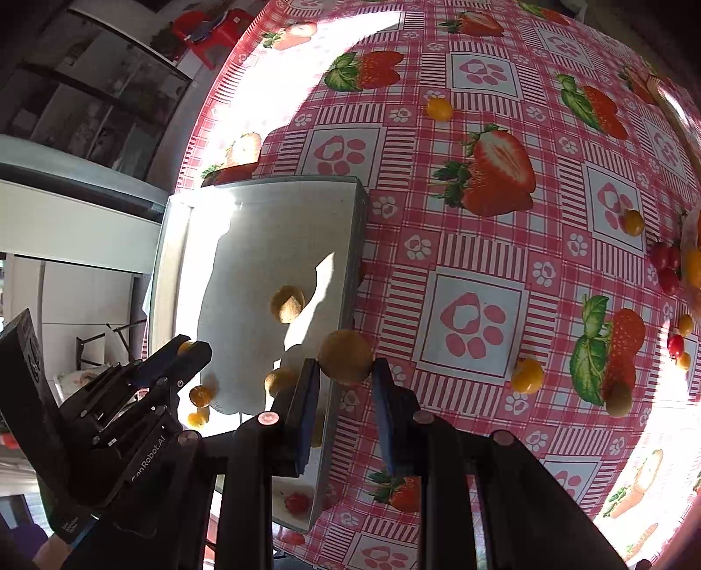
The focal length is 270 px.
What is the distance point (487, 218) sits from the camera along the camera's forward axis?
0.165 meters

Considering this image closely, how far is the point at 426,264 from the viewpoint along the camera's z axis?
7.12 inches

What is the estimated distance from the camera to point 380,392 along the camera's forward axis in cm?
9.4

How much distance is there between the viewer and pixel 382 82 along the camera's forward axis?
19.8 cm

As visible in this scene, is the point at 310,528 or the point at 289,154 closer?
the point at 310,528

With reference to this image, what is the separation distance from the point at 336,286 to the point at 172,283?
0.188 metres

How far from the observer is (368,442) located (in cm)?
18.7

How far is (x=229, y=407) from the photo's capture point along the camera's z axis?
0.224 meters

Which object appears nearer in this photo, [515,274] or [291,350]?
[515,274]

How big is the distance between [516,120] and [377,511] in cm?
35.3

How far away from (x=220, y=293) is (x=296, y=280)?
83mm

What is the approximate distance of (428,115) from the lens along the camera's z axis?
18.3cm

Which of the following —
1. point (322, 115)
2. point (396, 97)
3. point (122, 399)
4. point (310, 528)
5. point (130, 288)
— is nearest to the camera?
point (122, 399)

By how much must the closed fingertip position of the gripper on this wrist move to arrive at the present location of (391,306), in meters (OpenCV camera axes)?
(0.032, -0.031, 0.059)

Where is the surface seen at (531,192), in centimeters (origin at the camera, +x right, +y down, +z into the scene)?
(14.0, -8.0, 15.4)

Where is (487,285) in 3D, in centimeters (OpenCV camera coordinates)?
(9.7, -1.0, 16.5)

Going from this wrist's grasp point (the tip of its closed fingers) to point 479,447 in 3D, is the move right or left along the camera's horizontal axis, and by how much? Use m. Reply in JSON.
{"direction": "right", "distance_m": 0.040}

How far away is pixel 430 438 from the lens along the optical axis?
67mm

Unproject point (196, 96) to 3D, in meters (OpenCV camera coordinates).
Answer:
(-0.959, -1.315, 1.178)

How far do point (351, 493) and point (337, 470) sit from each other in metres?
0.027

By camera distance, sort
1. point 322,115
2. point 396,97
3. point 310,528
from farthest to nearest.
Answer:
point 322,115
point 396,97
point 310,528

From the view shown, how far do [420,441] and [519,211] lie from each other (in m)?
0.172

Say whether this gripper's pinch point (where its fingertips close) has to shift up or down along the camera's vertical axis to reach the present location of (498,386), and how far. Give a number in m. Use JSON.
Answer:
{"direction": "down", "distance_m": 0.024}

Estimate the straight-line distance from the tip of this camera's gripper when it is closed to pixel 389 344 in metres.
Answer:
0.065

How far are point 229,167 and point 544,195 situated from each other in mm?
301

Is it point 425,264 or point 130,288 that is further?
point 130,288

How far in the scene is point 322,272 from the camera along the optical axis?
20.1cm
